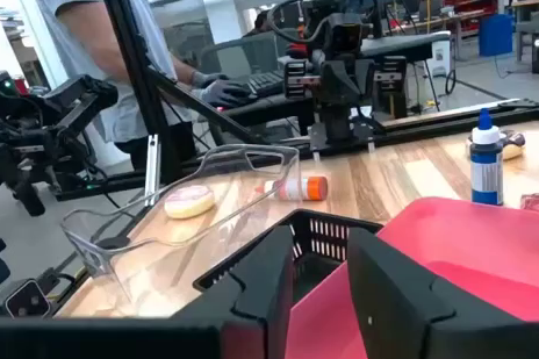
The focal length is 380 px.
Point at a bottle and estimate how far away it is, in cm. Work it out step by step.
Pixel: (487, 146)
Edge pixels: (471, 156), (502, 156)
Size in the image = 502 - 471 = 31 px
Real size: about 2.8 cm
Depth = focal length * real size / size in the image = 380 * 2.8 / 31 = 34.3 cm
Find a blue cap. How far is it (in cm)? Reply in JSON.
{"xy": [484, 122], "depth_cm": 35.1}
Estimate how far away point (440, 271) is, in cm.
36.6
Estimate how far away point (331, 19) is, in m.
0.54
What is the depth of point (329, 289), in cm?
28.5
